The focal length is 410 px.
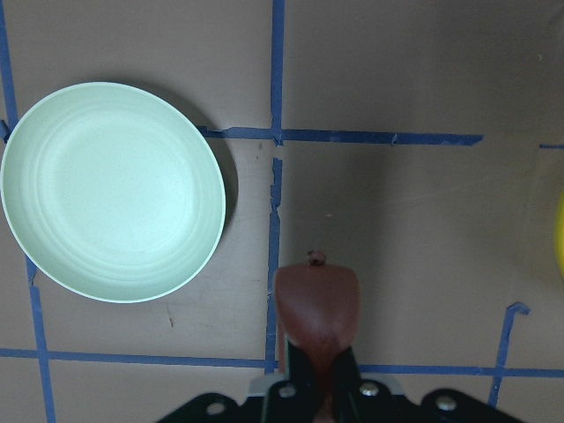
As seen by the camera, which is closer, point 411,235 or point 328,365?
point 328,365

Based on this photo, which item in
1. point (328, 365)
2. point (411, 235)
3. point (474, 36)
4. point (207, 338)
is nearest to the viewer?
point (328, 365)

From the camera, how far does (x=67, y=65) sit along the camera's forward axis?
1.168 feet

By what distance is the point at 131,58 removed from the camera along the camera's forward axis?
0.354 meters

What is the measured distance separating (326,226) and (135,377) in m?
0.262

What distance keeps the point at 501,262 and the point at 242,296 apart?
0.256 meters

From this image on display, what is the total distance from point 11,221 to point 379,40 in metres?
0.361

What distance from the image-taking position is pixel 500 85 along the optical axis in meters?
0.354

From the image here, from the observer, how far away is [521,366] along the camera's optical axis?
42.5 centimetres

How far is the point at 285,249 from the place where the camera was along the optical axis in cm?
39.7

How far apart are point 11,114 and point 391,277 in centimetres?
38.5

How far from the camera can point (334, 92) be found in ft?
1.175

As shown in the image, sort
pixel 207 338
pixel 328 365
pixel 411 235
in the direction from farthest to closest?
pixel 207 338 > pixel 411 235 > pixel 328 365

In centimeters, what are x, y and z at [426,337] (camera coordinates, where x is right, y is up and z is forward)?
(14.6, -12.7, 41.8)

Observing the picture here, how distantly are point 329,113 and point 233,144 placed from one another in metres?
0.090

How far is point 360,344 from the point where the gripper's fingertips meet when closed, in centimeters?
28.1

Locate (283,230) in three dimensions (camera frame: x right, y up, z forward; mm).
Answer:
(-1, -17, 392)

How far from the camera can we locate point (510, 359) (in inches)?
16.65

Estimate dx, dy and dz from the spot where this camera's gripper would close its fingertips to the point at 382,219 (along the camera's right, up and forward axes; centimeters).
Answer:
(8.0, 5.1, 22.7)

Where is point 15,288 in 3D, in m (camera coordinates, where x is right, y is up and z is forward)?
(-0.272, -0.076, 0.412)

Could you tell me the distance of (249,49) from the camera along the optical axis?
35.0 cm

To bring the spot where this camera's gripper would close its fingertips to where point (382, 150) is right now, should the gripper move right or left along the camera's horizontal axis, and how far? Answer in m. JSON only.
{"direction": "right", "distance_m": 0.076}

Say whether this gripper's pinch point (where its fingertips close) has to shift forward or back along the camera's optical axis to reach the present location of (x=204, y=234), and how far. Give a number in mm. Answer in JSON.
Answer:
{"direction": "forward", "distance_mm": 220}

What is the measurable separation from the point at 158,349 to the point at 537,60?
0.450 m

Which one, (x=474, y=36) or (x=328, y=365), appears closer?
(x=328, y=365)

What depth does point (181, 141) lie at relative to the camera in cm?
36.1
